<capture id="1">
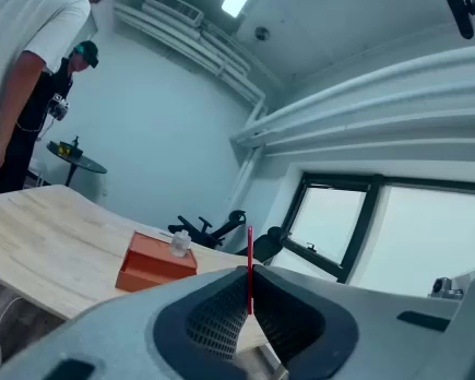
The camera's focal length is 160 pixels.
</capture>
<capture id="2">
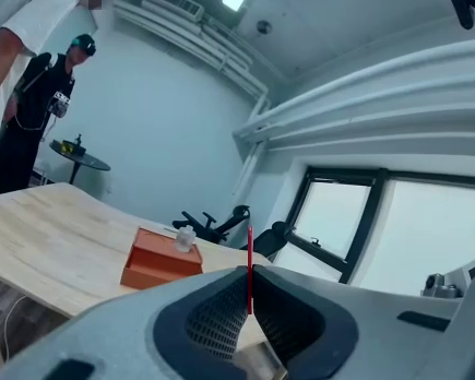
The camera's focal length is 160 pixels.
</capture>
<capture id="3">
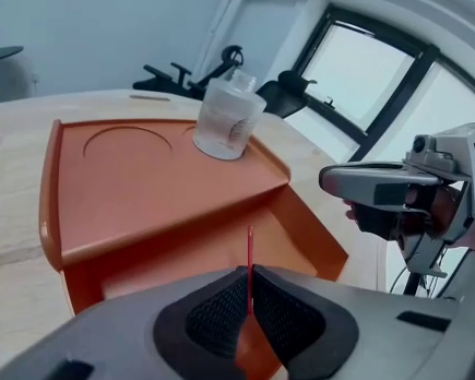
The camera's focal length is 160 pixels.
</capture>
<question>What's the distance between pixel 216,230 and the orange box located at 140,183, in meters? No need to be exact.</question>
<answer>0.1 m</answer>
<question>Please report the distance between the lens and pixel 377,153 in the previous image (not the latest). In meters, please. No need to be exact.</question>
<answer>1.0 m</answer>
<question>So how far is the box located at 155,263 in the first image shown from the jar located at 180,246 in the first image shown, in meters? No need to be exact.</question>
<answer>0.1 m</answer>
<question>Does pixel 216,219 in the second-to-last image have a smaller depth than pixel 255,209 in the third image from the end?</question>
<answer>no</answer>
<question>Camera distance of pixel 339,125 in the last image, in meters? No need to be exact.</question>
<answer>1.1 m</answer>
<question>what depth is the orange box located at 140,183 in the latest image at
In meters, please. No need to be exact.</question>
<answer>0.1 m</answer>
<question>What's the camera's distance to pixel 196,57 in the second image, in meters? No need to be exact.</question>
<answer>2.2 m</answer>
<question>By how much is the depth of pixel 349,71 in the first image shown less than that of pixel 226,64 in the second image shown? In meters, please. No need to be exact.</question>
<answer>0.6 m</answer>
